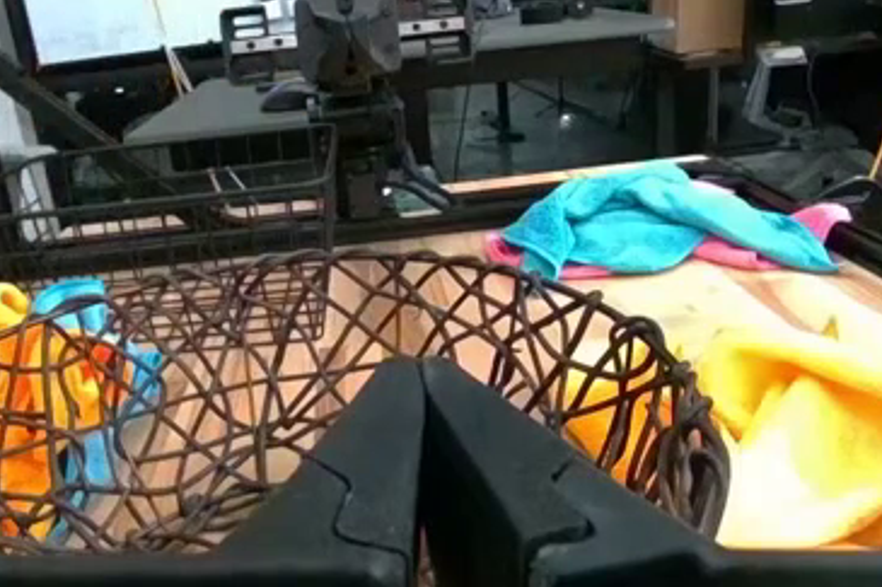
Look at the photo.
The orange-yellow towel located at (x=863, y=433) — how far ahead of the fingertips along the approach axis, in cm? Around 19.7 centimetres forward.
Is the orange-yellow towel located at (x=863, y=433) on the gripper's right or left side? Right, judging by the image.
